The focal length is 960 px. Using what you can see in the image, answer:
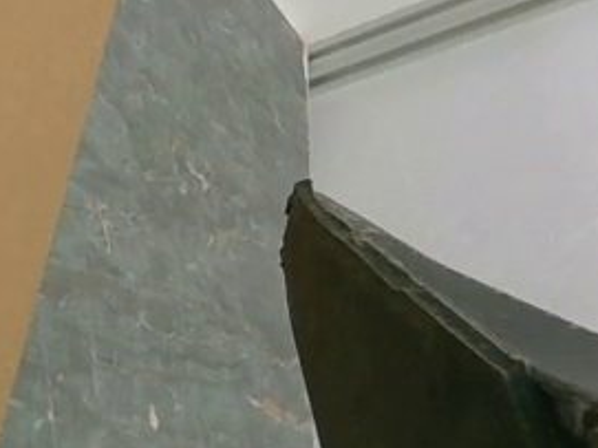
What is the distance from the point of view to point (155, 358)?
437 mm

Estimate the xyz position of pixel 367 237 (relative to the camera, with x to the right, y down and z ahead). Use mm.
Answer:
(8, 1, 126)

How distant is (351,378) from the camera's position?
0.128 metres

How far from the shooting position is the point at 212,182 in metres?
0.542

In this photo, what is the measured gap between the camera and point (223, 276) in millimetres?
521

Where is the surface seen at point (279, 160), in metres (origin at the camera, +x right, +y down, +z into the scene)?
(-0.014, -0.042, 0.635)

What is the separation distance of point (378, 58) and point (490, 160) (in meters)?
0.138

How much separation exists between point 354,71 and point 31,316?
1.548ft

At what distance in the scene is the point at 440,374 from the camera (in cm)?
10.3

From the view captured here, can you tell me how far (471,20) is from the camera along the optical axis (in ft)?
2.431

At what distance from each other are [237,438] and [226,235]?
0.109 metres

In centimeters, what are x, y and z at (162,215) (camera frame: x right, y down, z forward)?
(-6.8, -0.4, 47.8)

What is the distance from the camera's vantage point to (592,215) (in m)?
0.623

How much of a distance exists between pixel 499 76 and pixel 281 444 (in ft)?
1.054

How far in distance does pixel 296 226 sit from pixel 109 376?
0.874 ft

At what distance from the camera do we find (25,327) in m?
0.348

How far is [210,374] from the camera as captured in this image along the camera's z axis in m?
0.479
